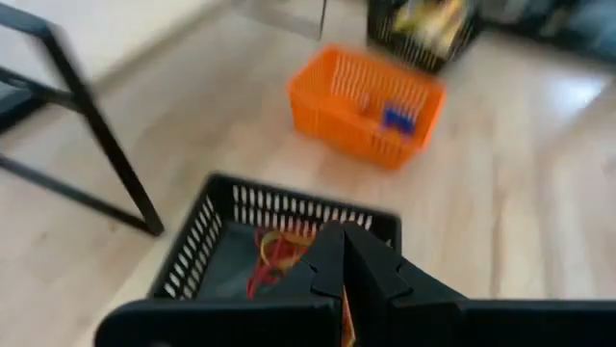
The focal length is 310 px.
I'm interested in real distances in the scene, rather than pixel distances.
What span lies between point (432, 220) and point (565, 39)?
542 mm

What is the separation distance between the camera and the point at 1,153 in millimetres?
298

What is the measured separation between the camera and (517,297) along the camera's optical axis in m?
0.276

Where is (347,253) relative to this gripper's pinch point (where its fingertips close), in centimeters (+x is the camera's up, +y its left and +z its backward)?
(-0.2, 0.0, 2.4)

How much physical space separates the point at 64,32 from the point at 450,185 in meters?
0.358

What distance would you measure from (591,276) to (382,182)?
0.712 ft

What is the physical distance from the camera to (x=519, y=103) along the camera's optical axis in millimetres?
465

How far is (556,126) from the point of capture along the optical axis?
44.3cm

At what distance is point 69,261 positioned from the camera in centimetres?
24.6

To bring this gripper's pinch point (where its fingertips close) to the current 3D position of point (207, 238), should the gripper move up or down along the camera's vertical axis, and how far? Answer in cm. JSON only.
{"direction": "down", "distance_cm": 3.0}

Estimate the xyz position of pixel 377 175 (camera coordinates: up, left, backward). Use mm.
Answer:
(1, -74, -343)

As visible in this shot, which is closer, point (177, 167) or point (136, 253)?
point (136, 253)

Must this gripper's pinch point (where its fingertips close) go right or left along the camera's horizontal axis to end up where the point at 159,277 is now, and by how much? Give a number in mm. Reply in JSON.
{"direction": "left", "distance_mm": 106}

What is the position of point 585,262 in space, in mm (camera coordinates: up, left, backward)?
(-85, -274, -307)

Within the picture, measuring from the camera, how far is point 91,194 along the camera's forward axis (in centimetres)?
28.5

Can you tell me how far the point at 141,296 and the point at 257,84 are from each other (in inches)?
11.19

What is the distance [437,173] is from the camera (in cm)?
35.6

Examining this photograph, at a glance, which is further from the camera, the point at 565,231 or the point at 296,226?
the point at 565,231

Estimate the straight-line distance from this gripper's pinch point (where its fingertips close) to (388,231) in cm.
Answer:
14.9

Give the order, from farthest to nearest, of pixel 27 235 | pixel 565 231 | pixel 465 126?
pixel 465 126
pixel 565 231
pixel 27 235

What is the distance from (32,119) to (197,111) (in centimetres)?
16.9

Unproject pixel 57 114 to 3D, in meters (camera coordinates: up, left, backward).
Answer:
(0.068, 0.277, -0.337)

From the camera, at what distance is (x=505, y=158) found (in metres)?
0.387

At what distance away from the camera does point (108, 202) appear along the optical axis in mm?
281

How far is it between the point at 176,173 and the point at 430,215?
0.857ft

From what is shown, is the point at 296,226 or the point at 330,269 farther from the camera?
the point at 296,226

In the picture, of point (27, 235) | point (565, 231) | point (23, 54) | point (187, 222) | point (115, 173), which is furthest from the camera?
point (565, 231)
